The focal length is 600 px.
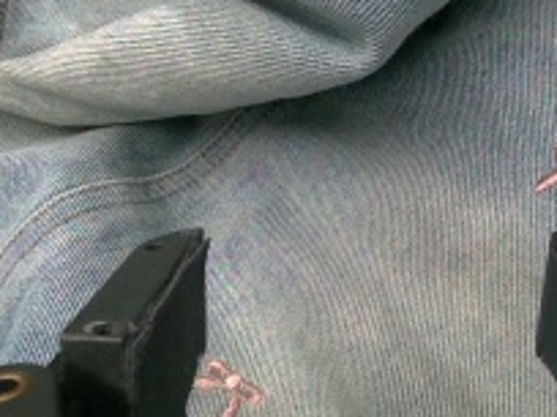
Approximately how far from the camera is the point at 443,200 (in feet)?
0.531

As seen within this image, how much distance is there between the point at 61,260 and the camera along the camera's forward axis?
0.521 feet

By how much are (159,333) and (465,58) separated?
13.7 cm

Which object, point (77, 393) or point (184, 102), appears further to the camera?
point (184, 102)

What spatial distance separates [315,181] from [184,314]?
9.3 centimetres

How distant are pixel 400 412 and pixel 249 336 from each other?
4.5 cm

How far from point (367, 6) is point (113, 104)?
74 mm

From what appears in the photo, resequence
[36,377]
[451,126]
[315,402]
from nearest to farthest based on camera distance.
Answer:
[36,377] → [315,402] → [451,126]

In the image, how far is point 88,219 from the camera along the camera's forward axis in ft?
0.548

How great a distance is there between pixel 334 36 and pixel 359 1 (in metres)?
0.011

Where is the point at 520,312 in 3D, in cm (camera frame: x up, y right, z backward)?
(-2.6, 6.1, -14.5)

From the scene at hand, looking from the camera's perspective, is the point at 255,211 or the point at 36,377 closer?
the point at 36,377

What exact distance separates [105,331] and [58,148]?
0.117m

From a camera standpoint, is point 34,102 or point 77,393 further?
point 34,102

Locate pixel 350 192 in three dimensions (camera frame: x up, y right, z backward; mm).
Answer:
(5, 21, -170)

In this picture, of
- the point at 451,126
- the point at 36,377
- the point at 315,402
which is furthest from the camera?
the point at 451,126

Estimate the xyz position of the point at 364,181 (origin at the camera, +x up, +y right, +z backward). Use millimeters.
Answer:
(8, 25, -170)

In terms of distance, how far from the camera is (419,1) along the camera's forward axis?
0.497 feet

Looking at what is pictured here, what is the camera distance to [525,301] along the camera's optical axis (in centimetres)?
14.5

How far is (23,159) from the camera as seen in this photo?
17.5 centimetres

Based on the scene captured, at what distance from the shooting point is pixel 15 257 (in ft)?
0.534

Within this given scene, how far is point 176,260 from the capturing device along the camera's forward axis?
0.091 m

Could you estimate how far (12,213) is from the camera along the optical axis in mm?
169
